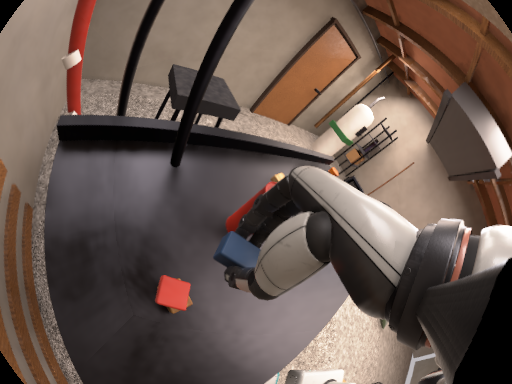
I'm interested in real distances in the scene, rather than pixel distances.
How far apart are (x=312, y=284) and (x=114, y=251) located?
1.741 feet

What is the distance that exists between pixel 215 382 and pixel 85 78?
9.622ft

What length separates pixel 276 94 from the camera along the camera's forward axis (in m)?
2.931

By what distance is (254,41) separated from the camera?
191.6cm

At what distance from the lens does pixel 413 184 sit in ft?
10.809

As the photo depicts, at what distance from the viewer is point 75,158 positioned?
0.259 metres

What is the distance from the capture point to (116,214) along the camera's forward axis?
0.928 feet

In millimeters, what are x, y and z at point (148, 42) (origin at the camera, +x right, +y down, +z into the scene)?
(-1272, -1769, 1355)

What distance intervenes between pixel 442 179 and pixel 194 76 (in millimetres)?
5179

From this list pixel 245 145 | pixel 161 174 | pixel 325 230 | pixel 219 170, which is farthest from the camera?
pixel 245 145

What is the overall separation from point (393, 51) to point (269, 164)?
3.811 metres

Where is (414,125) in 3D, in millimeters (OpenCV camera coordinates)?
(3979, -1669, 3105)

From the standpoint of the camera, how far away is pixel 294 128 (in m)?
4.046

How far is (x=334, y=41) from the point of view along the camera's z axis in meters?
2.081

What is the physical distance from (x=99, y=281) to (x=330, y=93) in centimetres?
447.7

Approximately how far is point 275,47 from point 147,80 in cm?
189.2

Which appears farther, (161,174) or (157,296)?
(161,174)

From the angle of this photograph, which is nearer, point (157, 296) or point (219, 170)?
point (157, 296)

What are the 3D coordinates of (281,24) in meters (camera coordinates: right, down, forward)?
(0.354, -2.325, 1.741)

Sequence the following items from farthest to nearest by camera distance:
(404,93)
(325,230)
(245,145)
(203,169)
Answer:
1. (404,93)
2. (245,145)
3. (203,169)
4. (325,230)

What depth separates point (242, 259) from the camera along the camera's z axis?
0.208 m

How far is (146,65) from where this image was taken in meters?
1.617

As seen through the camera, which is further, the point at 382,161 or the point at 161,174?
the point at 382,161
